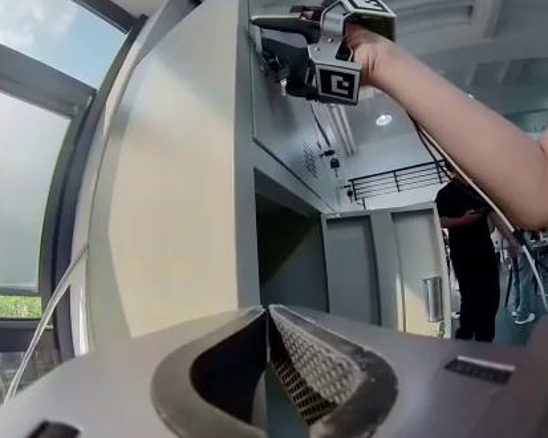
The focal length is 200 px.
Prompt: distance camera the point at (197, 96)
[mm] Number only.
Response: 199

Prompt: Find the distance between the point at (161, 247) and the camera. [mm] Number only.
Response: 181

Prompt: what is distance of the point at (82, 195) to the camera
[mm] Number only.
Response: 447

